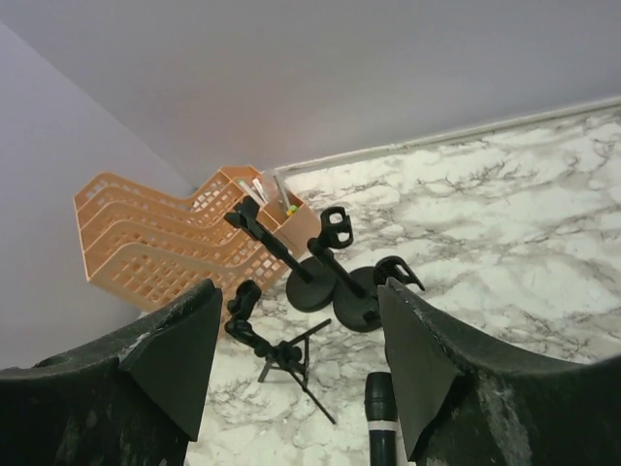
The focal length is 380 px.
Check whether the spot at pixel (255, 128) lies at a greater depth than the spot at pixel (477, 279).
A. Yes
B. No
A
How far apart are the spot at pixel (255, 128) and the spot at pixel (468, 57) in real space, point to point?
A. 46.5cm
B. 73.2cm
A
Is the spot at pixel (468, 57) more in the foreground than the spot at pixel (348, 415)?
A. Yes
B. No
B
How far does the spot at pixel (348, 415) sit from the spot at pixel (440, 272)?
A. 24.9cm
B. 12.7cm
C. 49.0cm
A
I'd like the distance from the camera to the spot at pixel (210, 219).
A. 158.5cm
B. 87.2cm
B
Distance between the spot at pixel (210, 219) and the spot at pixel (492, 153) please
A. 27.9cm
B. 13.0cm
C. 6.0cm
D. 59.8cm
D
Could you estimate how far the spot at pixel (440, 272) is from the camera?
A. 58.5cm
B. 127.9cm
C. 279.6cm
A
